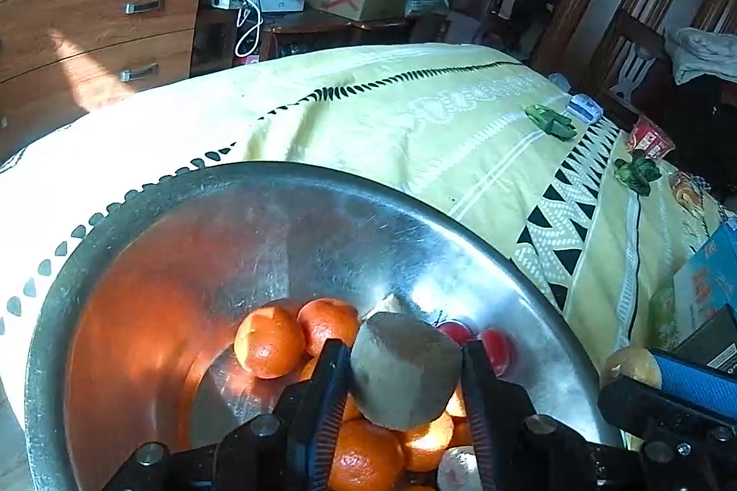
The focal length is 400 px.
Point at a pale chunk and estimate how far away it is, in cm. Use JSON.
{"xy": [407, 370], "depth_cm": 10.0}
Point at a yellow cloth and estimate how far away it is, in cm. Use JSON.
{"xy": [410, 124], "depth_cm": 51.5}
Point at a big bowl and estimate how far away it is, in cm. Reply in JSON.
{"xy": [107, 273], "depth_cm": 12.4}
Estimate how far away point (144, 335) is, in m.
0.147
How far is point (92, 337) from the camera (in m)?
0.111
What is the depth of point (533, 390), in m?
0.240
